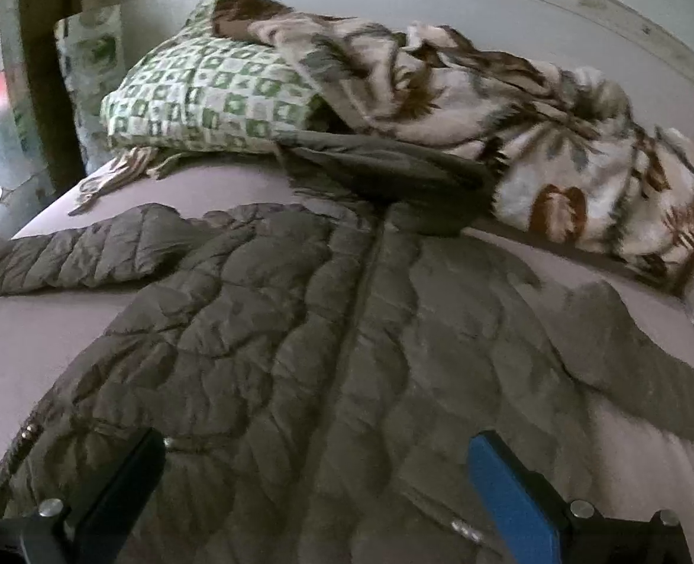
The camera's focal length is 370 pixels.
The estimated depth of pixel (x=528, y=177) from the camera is 575 mm.
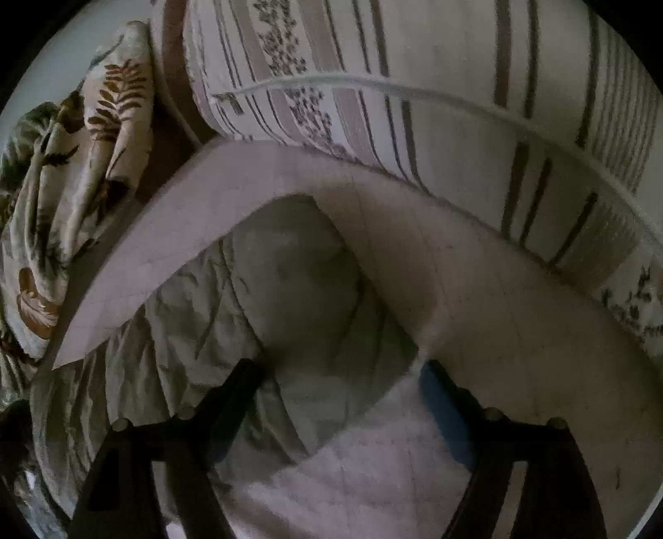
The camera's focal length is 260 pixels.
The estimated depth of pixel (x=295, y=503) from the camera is 94 mm.
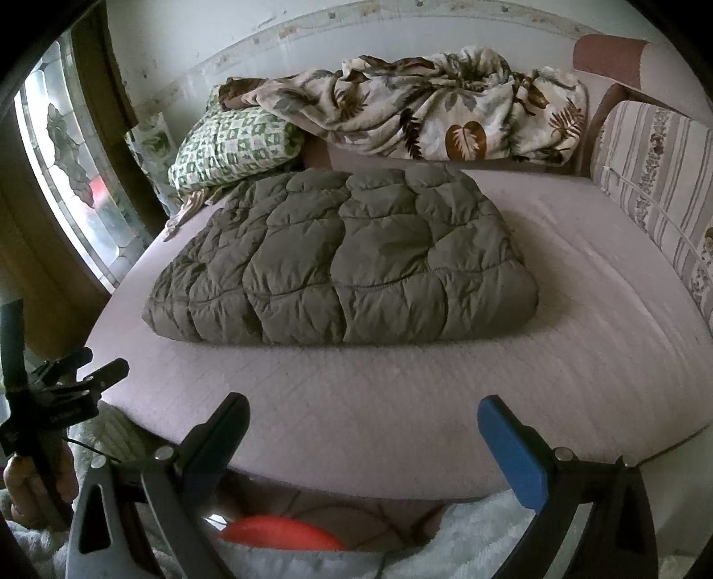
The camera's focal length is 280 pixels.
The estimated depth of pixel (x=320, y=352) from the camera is 314 mm.
